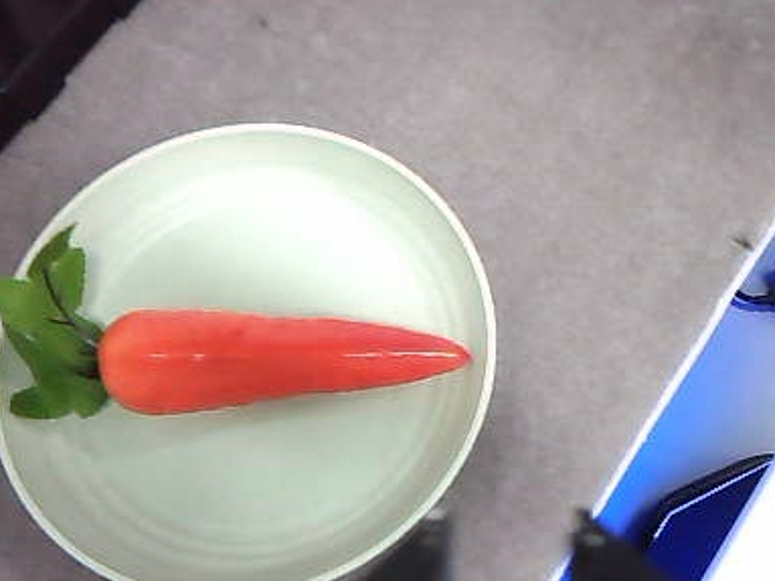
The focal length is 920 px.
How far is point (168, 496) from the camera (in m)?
0.37
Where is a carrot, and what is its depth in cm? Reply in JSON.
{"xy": [168, 363], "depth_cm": 33.9}
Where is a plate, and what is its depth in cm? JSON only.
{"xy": [264, 501], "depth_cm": 36.6}
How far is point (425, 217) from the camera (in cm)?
38.6
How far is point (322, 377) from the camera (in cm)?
35.4
